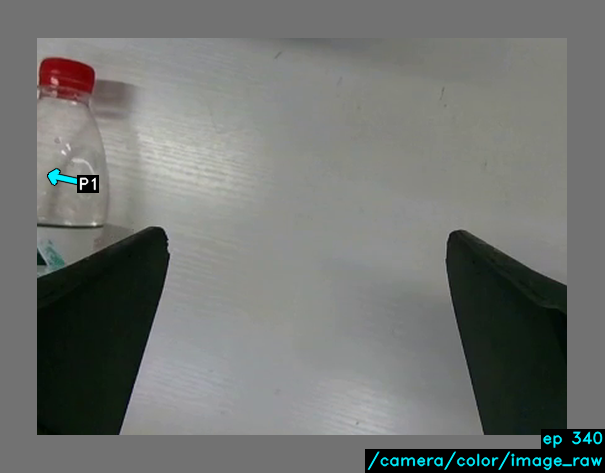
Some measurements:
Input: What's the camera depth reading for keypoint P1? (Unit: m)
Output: About 0.285 m
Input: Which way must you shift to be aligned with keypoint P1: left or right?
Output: Left
